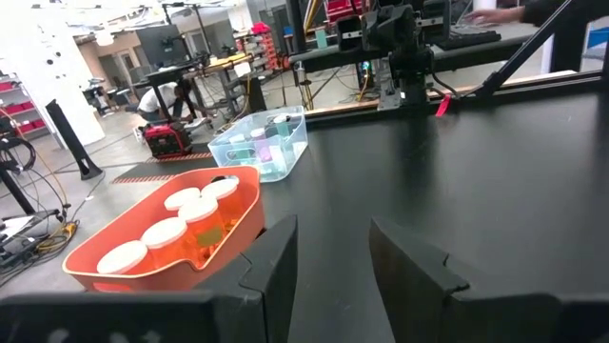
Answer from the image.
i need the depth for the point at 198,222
Looks like 33.4 centimeters.
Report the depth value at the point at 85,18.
406.7 centimeters.
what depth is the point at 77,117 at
The camera is 413.6 centimeters from the point at 77,117.
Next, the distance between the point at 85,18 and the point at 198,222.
Somewhere around 515.6 centimeters.
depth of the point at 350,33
It's about 50.1 centimeters away.
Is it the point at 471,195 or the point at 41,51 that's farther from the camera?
The point at 41,51 is further away.
